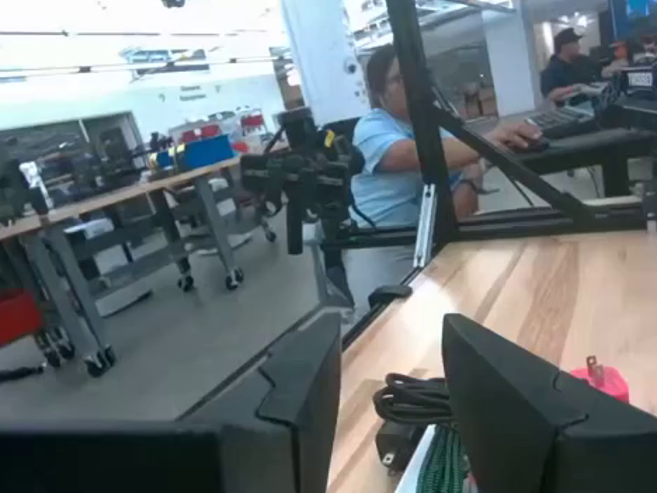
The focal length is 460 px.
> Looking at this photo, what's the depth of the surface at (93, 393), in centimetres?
Its depth is about 254.9 centimetres.
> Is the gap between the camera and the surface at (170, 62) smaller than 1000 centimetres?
yes
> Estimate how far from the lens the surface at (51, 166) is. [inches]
Roughly 138.2 inches.
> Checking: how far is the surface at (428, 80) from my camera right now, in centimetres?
About 73.3 centimetres from the camera.
